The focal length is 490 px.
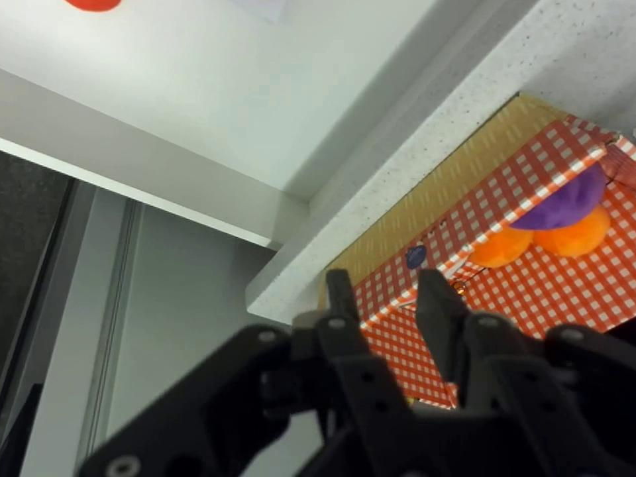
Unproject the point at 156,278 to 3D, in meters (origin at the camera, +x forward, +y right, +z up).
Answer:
(0.526, -0.179, -0.044)

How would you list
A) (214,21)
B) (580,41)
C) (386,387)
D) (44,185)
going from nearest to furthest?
1. (386,387)
2. (580,41)
3. (214,21)
4. (44,185)

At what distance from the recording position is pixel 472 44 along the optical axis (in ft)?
1.10

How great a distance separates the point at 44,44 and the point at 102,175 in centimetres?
13.8

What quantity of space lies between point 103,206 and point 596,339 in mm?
539

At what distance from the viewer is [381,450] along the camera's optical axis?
0.08 m

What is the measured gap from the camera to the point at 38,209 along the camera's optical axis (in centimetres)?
152.8

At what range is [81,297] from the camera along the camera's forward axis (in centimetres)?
46.5

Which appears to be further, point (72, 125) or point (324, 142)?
point (324, 142)

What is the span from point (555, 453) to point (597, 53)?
0.34 m

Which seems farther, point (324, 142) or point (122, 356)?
point (324, 142)

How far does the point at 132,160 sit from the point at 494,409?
0.46 m

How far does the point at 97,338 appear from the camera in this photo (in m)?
0.45

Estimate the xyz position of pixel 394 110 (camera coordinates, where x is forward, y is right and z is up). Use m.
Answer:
(0.504, 0.078, 0.131)

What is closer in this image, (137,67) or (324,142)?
(137,67)

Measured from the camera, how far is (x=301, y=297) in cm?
48.9

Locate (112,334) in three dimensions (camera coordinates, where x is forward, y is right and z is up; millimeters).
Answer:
(455, -197, -92)

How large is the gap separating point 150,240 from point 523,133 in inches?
16.17

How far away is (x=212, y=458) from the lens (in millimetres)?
90

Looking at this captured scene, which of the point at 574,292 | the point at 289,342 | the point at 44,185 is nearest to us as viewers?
the point at 289,342

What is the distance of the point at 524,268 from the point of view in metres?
0.44

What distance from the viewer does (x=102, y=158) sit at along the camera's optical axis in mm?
461

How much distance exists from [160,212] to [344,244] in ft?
0.90
